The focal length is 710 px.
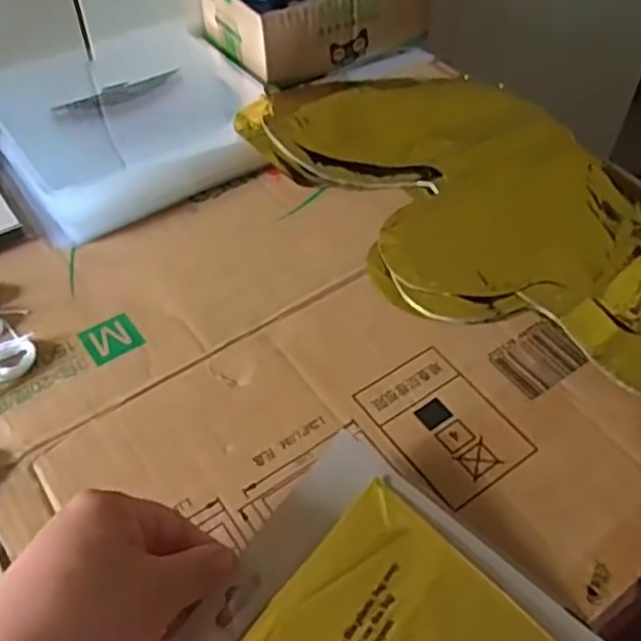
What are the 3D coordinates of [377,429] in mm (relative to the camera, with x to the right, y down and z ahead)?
(33, 64, 415)

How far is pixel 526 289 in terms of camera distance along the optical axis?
48.1 centimetres

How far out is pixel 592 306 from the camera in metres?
0.474

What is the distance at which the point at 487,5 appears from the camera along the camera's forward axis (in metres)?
0.932

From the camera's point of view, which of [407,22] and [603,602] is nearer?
[603,602]

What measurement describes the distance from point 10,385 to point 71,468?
74mm

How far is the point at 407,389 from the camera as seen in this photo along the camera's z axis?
1.419ft

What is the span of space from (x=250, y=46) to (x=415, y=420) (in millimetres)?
389

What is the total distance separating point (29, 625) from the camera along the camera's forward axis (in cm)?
23.7

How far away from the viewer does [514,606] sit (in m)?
0.337

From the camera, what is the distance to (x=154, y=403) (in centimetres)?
42.4

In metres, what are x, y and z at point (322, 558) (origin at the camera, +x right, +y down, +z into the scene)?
(0.001, 0.112, 0.336)

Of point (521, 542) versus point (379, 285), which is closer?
point (521, 542)

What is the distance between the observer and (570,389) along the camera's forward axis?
435 mm

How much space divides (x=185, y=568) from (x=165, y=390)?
15.4 centimetres

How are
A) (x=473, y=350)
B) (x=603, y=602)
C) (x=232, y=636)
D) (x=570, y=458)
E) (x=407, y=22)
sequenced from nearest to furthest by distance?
(x=232, y=636) < (x=603, y=602) < (x=570, y=458) < (x=473, y=350) < (x=407, y=22)

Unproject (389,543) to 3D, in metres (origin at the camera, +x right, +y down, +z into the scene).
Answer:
(0.033, 0.107, 0.343)

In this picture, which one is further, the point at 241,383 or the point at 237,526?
the point at 241,383

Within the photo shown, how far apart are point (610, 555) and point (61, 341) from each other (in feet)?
1.132

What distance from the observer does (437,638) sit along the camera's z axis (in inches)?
12.83

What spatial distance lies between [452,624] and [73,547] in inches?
6.90

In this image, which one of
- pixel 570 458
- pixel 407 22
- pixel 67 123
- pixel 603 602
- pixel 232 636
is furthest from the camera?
pixel 407 22

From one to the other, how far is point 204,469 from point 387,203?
25.3 centimetres
